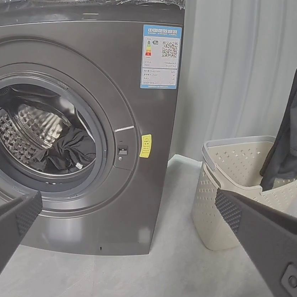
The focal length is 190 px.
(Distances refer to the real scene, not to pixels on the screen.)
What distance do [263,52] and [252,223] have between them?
1.092 meters

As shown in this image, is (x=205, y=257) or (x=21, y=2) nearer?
(x=21, y=2)

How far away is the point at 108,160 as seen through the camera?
396 mm

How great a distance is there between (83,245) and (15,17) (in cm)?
64.6

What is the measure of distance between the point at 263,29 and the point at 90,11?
96.7cm

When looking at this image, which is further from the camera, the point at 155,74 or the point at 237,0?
the point at 237,0

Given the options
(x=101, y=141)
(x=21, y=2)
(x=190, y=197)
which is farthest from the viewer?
(x=190, y=197)

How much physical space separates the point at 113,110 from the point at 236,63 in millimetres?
834

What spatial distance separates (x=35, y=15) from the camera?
0.210 metres

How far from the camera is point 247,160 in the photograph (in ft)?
2.526

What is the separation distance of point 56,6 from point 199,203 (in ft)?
2.455

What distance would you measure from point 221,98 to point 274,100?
365 mm

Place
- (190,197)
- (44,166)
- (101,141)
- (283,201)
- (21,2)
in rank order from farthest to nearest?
(190,197) → (283,201) → (44,166) → (101,141) → (21,2)

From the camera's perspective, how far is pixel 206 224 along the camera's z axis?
680 millimetres

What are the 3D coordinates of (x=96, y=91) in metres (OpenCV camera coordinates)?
(-0.094, -0.100, 0.313)

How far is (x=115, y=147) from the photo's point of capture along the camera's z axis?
38.4cm

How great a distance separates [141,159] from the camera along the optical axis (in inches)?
15.64

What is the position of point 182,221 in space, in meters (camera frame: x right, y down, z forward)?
(0.145, 0.315, 0.794)

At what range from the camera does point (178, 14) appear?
0.248 meters

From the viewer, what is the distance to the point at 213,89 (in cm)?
89.8

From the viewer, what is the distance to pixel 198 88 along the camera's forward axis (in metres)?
0.928

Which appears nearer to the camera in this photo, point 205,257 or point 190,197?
point 205,257

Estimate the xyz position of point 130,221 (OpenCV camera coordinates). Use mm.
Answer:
(-46, 202, 512)
